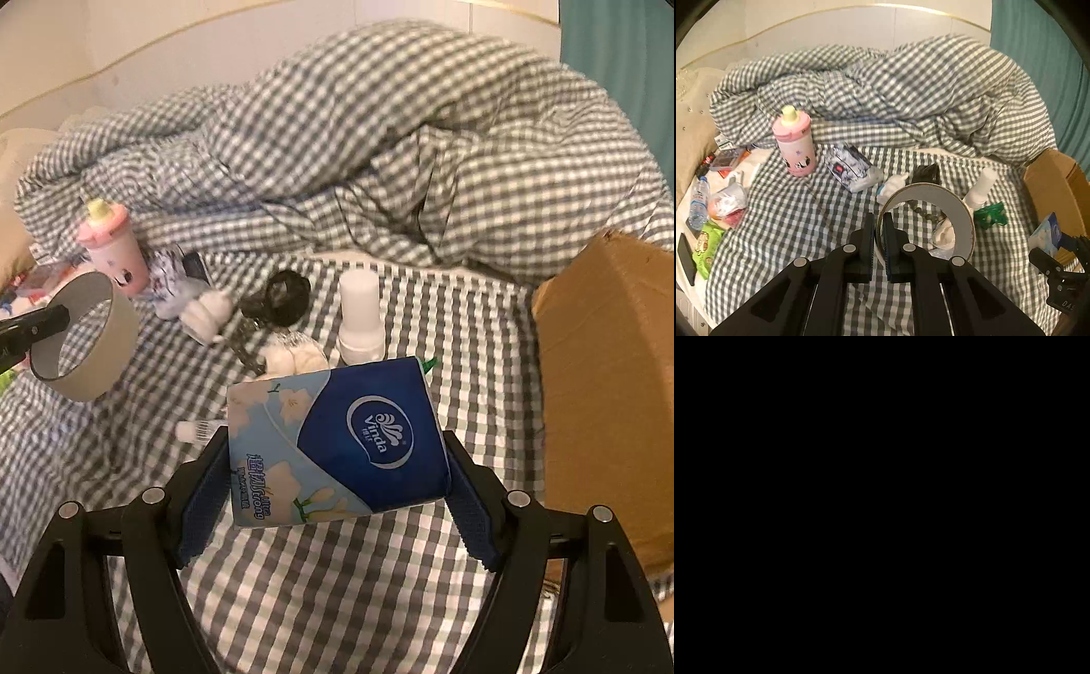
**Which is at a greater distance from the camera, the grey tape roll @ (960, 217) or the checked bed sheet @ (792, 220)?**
the checked bed sheet

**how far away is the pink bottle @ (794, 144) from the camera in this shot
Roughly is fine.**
285 millimetres

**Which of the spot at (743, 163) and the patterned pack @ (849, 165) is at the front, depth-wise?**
the patterned pack @ (849, 165)

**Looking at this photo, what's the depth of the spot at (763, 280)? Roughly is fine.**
177 millimetres

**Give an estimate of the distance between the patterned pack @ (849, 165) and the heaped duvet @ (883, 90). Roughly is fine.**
178 millimetres

